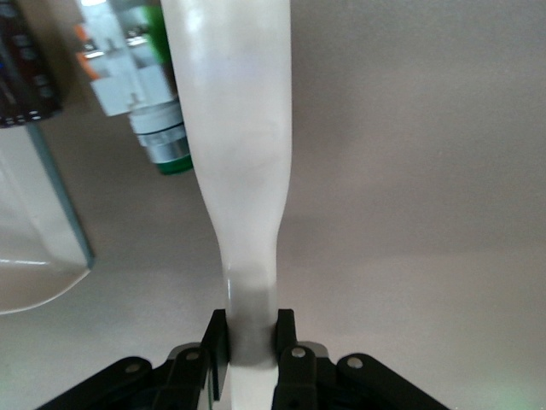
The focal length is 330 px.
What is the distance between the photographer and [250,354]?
143 millimetres

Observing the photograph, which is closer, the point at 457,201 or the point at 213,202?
the point at 213,202

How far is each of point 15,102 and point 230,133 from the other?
0.108 meters

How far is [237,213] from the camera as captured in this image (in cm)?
12.8

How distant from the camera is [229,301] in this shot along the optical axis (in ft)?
0.466

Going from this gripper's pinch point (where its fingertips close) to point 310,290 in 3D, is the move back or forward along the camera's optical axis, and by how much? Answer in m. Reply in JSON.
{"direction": "forward", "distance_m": 0.067}

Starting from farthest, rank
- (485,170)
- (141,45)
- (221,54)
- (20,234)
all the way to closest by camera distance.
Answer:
(20,234)
(485,170)
(141,45)
(221,54)

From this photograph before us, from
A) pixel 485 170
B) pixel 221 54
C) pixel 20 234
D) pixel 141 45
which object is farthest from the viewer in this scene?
pixel 20 234

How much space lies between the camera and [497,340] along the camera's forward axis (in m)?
0.248

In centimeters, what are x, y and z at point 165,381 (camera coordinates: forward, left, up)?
(10.7, 3.6, -5.7)

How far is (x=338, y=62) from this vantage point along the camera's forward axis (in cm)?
15.4

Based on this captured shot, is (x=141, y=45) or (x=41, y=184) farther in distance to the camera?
(x=41, y=184)

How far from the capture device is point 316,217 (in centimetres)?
19.9

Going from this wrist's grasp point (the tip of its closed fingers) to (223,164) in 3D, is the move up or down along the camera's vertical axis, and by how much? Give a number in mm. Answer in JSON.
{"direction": "up", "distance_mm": 75}

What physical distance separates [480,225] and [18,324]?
13.75 inches

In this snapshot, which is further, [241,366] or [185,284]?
[185,284]

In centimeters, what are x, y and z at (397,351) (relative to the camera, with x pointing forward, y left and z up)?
(26.1, -9.7, -11.5)

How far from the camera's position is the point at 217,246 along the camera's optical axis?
0.215 meters

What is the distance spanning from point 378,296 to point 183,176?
15.4 cm

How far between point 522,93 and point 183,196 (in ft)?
0.604

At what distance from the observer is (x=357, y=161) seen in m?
0.180

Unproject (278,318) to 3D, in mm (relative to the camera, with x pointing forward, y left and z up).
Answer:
(145, -1, -49)

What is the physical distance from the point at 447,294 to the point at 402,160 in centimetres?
11.1

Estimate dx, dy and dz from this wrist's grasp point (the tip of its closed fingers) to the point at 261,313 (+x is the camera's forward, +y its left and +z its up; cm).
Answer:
(-2.4, -0.5, 1.4)

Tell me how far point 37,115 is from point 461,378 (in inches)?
13.71

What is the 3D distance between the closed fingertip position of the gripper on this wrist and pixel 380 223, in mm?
96

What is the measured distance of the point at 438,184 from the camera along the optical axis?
0.184m
